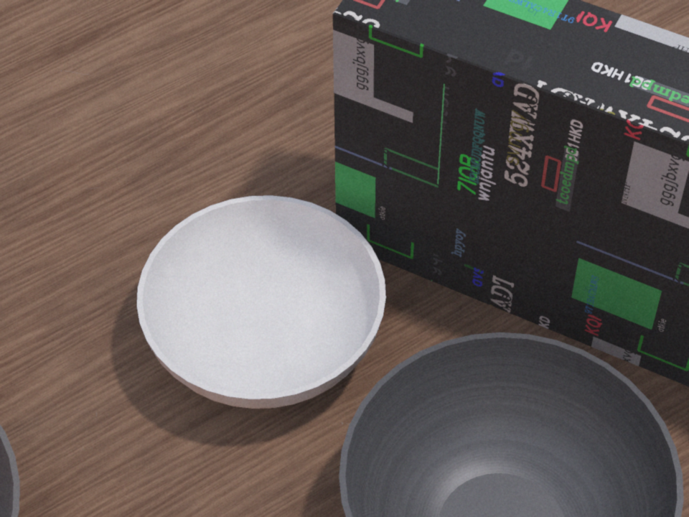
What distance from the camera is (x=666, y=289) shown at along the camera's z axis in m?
0.822

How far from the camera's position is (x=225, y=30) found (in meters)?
1.035

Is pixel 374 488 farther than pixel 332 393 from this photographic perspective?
No

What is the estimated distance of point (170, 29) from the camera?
40.75 inches

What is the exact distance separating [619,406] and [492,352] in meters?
0.068

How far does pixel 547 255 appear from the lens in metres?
0.848

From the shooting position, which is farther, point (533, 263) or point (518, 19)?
point (533, 263)

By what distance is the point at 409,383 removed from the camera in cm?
82.3

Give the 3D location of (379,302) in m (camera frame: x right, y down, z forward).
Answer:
(0.018, 0.023, 0.858)

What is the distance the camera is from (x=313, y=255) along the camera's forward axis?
0.909 m

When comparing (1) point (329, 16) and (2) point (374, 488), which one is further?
(1) point (329, 16)

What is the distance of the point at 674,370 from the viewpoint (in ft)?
2.855

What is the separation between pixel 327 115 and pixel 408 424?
0.781 feet

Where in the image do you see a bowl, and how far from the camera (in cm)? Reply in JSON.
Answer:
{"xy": [261, 301], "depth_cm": 90.6}

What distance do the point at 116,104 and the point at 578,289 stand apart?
316 millimetres

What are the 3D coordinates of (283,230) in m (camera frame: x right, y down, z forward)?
(-0.034, -0.016, 0.910)

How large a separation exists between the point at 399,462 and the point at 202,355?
12.8 centimetres

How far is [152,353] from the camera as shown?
89.1 cm
